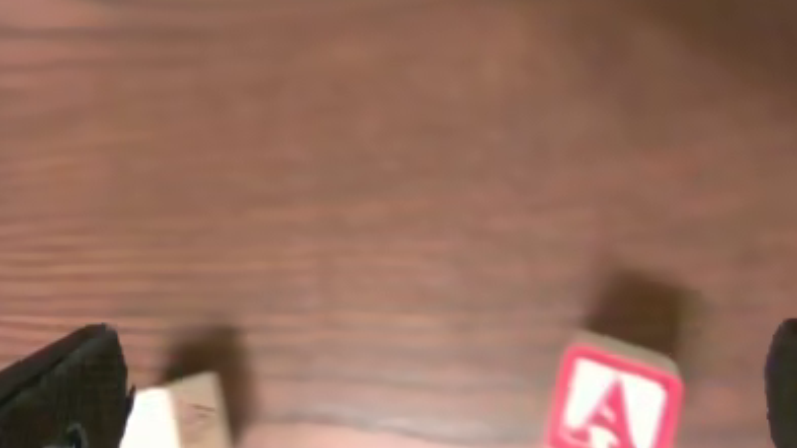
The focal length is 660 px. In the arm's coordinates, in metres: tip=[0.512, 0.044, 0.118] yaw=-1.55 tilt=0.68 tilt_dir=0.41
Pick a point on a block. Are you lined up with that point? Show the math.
Block: pixel (619, 390)
Spot straight below the gripper: (550, 311)
Error right in the picture ≈ 0.023 m
Error up in the picture ≈ -0.017 m
Picture right, in the arm's axes = (cos(yaw), sin(yaw)) = (cos(-1.55), sin(-1.55)) = (0.021, -1.000)
Picture up, in the arm's axes = (-sin(yaw), cos(yaw)) = (1.000, 0.021)
Move = error right · picture right + error up · picture up = 0.023 · (0.021, -1.000) + (-0.017) · (1.000, 0.021) = (-0.017, -0.023) m
Goal = tip + move = (0.512, 0.044) + (-0.017, -0.023) = (0.495, 0.021) m
Length of the move = √((-0.017)² + (-0.023)²) = 0.029 m
Lined up (within 0.02 m)? 0.029 ≥ 0.02, so no
